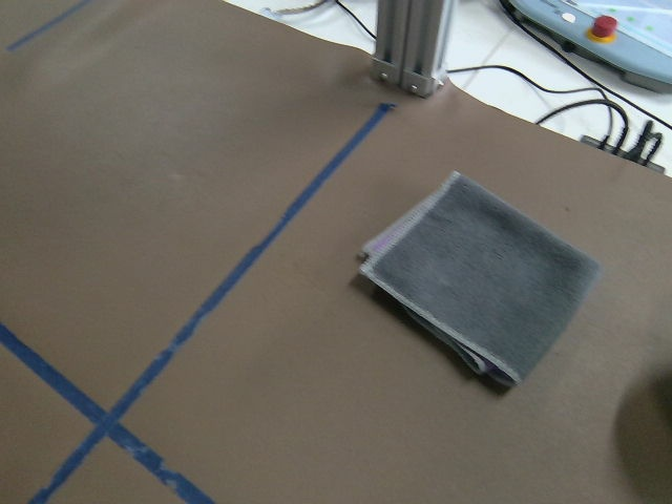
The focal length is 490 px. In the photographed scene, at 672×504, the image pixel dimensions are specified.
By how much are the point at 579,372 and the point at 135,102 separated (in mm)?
451

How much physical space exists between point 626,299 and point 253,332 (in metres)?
0.268

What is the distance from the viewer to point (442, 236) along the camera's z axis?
0.369m

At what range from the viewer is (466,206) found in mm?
381

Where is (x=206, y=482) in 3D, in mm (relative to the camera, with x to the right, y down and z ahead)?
(-79, 140, 293)

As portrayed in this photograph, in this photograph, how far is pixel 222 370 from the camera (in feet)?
1.083

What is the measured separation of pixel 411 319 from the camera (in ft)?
1.136

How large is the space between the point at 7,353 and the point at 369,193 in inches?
11.55

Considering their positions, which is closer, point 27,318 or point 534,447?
point 534,447

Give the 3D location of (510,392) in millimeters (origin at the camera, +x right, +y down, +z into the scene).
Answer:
(113, 93, 317)

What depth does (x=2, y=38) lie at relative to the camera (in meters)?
0.542

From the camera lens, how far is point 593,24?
626 mm

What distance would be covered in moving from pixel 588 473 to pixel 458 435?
78 mm

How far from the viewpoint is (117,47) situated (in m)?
0.525

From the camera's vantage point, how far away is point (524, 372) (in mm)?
306

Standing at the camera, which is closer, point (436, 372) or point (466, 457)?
point (466, 457)

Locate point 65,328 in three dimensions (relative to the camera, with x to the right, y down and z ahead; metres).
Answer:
(-0.196, 0.056, 0.350)

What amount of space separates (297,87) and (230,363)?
11.16 inches

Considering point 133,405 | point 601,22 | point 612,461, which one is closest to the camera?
point 612,461

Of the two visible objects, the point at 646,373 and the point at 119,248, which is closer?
the point at 646,373

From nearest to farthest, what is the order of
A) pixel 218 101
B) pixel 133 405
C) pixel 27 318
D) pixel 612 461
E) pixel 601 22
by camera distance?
pixel 612 461
pixel 133 405
pixel 27 318
pixel 218 101
pixel 601 22

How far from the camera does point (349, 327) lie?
345 millimetres

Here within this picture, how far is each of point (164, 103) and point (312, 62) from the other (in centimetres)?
15.4
